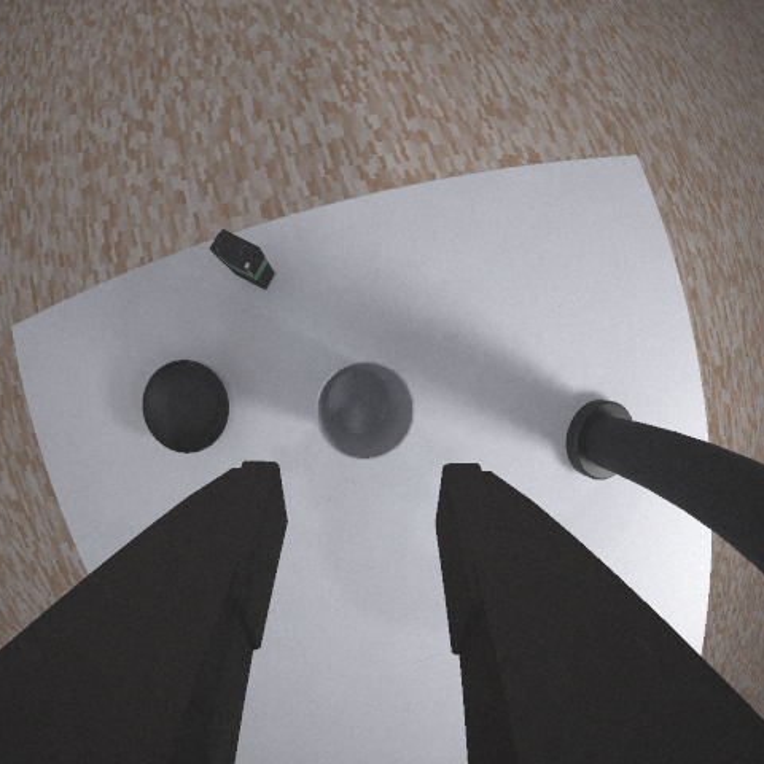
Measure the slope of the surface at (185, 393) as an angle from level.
about 0°
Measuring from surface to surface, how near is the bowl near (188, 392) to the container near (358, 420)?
about 3in
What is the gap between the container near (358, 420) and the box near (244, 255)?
about 4in
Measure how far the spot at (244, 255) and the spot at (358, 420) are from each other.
about 7in
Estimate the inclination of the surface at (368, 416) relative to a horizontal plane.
about 0°
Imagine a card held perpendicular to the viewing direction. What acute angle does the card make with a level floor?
about 7°
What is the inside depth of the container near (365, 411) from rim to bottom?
about 4in
